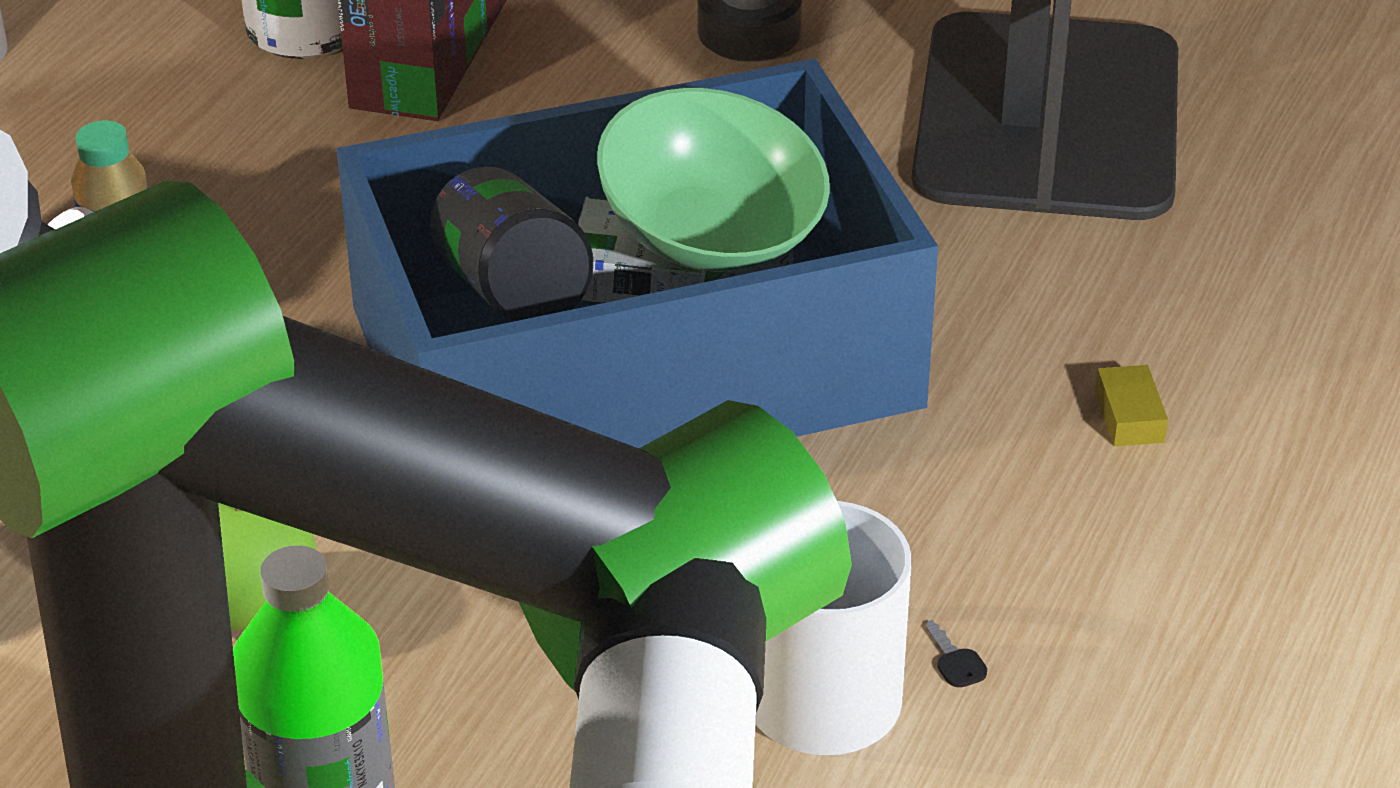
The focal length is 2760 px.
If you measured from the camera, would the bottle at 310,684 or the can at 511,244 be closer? The bottle.
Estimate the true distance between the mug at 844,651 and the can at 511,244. 1.0 ft.
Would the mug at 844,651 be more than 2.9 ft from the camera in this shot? Yes.
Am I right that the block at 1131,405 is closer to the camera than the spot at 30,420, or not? No.
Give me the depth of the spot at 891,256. 5.1 ft.
